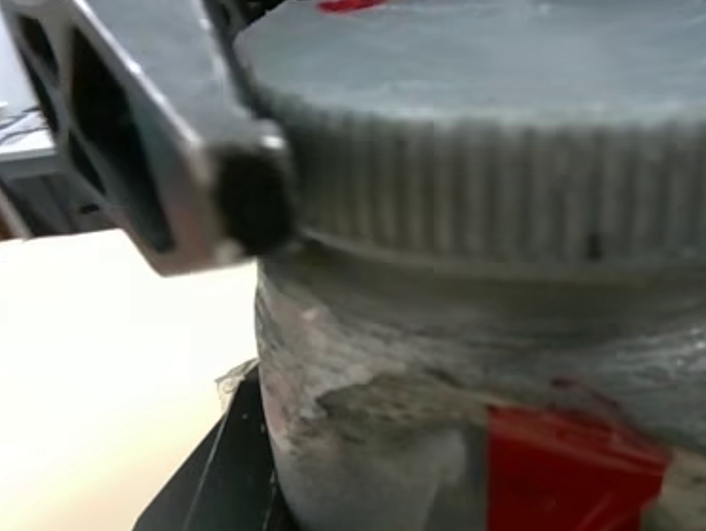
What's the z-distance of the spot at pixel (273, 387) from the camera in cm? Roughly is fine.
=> 6
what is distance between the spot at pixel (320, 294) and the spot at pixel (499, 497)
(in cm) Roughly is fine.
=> 2
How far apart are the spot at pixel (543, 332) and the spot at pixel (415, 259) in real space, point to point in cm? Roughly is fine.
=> 1
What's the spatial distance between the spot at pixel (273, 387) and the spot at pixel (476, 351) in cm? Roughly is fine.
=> 2
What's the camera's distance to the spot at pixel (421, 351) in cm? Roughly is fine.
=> 5
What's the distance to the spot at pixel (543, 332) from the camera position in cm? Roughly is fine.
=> 5
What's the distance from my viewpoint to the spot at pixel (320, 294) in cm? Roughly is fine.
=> 6
